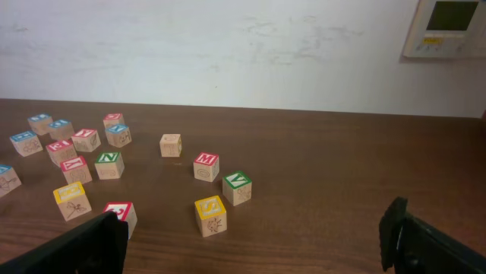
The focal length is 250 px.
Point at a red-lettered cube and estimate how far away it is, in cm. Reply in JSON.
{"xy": [74, 168], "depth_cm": 35.0}
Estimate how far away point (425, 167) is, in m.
0.422
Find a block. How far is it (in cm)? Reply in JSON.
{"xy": [209, 208], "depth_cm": 28.8}
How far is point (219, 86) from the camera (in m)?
0.603
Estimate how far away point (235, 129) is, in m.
0.525
